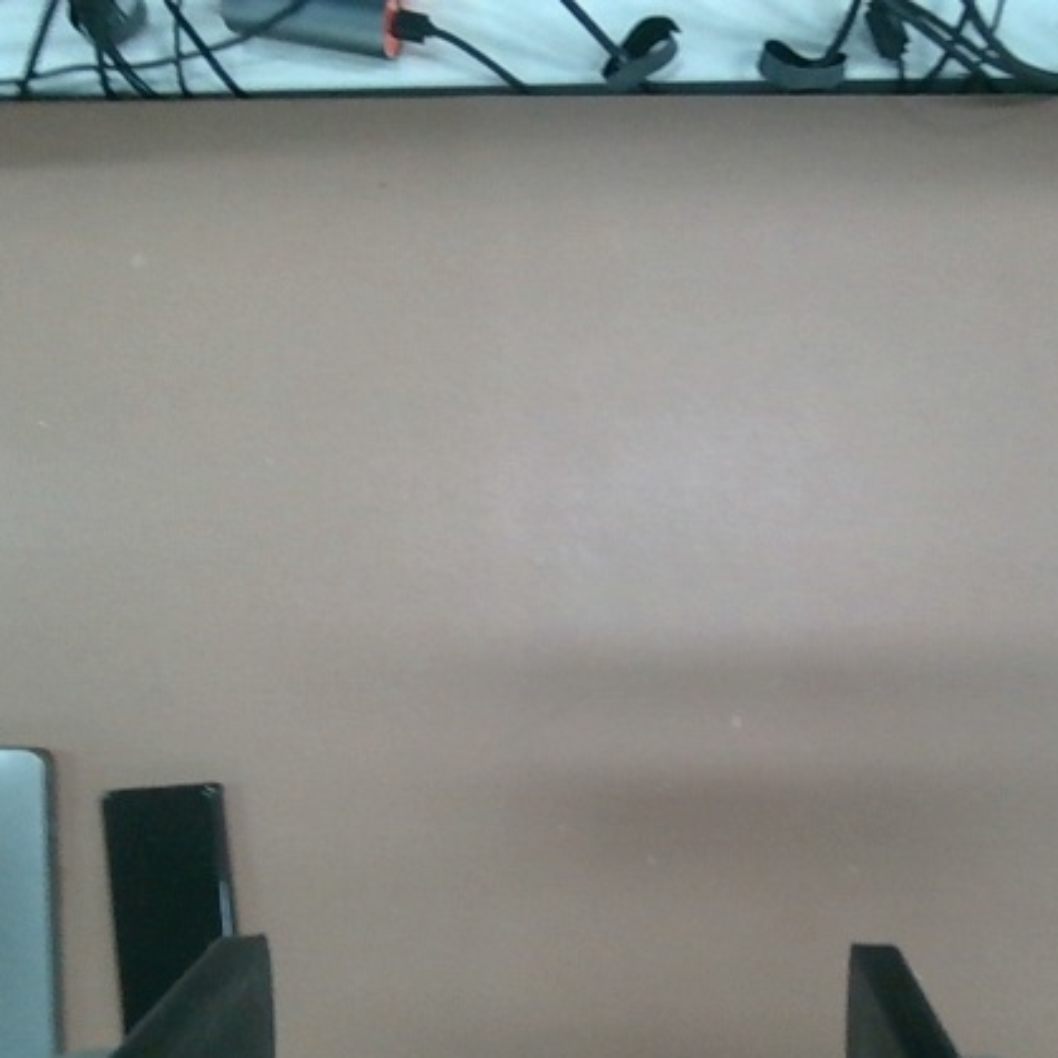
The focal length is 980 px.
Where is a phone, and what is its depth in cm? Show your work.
Location: (152, 879)
Edge pixels: (111, 911), (234, 899)
Span in pixels = sqrt((234 - 111)^2 + (911 - 899)^2) = 124 px
True span: about 7.6 cm
Depth = focal length * true span / span in pixels = 980 * 7.6 / 124 = 60.1 cm
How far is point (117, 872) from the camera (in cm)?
57.5
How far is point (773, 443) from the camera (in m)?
0.541
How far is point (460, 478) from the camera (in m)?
0.554
